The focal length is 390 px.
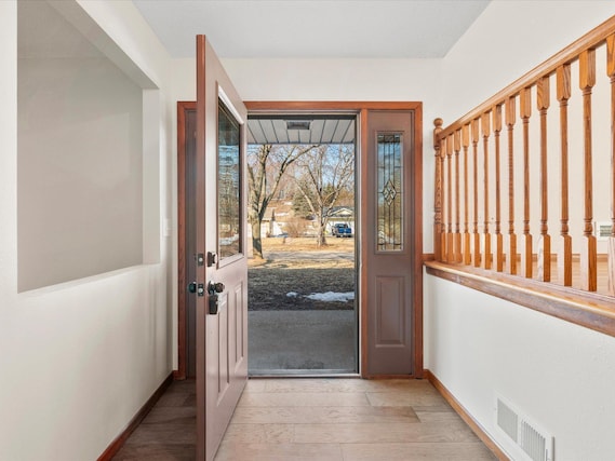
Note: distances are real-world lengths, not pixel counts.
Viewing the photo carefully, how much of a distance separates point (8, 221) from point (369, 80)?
8.54ft

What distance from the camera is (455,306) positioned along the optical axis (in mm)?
2565

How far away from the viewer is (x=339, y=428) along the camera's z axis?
2.33 meters

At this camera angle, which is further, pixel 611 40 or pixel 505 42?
pixel 505 42

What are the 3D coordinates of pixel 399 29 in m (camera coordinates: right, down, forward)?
(0.62, -1.36, 2.66)

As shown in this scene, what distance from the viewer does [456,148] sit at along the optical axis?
105 inches

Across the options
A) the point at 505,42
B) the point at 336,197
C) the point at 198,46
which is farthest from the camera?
the point at 336,197

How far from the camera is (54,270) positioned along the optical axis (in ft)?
9.17

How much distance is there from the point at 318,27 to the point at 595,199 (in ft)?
7.17

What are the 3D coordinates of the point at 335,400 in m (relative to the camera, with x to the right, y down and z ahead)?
(0.19, 1.17, 2.70)

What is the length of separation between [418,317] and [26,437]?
2.54 metres

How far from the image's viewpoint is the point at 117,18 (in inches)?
82.9

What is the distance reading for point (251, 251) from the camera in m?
6.14

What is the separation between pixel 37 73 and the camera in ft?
9.12

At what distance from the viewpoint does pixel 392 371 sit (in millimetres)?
3098

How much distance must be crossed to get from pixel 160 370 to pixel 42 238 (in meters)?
1.27

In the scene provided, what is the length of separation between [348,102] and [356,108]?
79 millimetres

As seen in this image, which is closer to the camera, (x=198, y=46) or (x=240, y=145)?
(x=198, y=46)

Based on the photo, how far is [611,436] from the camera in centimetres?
127

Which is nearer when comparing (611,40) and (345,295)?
(611,40)

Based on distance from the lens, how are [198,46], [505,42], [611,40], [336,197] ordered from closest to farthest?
[611,40] → [198,46] → [505,42] → [336,197]

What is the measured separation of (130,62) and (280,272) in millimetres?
4296

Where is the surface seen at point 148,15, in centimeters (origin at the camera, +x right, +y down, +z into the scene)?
(-101, -136, 247)
